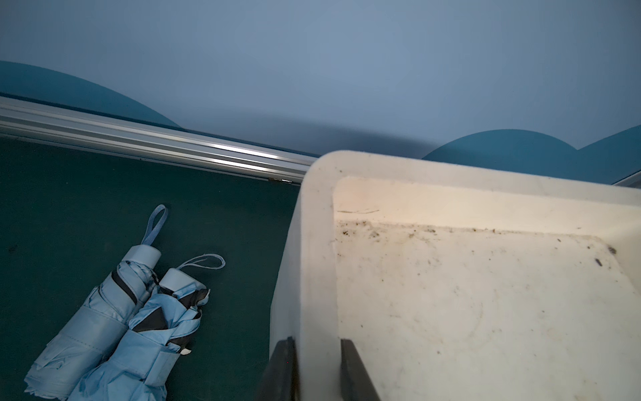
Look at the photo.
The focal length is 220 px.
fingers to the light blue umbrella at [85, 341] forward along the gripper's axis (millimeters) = 89
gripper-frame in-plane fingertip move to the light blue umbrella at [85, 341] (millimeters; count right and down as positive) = [-237, 120]
